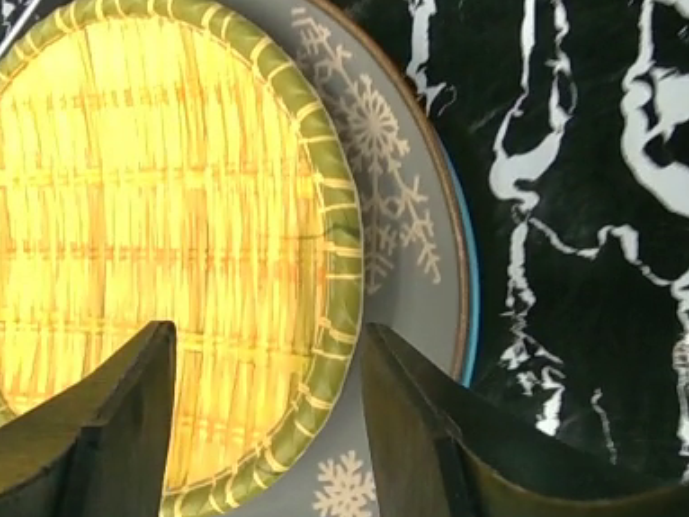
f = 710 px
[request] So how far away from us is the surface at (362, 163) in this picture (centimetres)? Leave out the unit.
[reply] 21.1
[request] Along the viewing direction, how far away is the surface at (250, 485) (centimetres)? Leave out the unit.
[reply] 21.1
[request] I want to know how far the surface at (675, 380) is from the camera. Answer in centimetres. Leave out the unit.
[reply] 21.7
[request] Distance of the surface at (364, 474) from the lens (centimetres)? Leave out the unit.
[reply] 21.2
